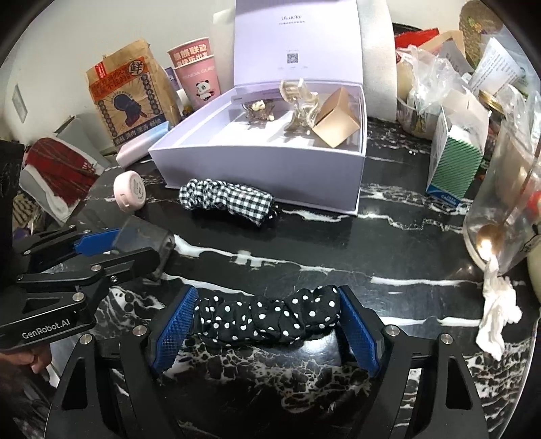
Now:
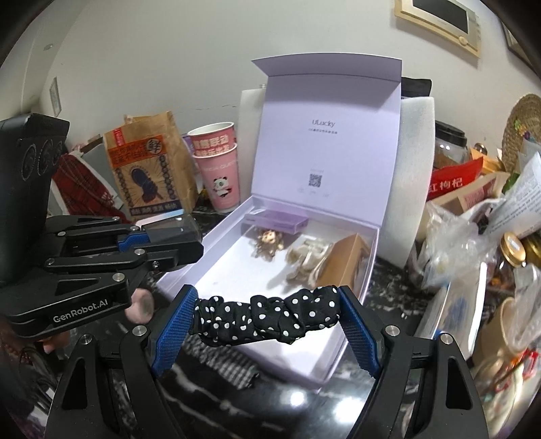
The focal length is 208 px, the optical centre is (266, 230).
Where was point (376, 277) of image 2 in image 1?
[372, 129]
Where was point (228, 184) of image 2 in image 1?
[210, 88]
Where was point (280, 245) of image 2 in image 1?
[271, 115]
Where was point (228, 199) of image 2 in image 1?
hidden
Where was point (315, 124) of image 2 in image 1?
[284, 19]
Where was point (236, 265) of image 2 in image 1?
[230, 138]
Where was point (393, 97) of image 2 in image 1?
out of view
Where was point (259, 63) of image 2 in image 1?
out of view
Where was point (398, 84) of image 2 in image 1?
out of view
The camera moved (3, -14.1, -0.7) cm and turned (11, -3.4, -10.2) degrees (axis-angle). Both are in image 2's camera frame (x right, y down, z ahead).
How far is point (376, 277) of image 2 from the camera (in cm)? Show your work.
Same point in image 1: (372, 129)
Lens distortion: too large to triangulate
Depth by eye ≈ 27.5 cm
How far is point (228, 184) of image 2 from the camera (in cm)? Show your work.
Same point in image 1: (210, 88)
Lens distortion: too large to triangulate
Depth by eye ≈ 39.4 cm
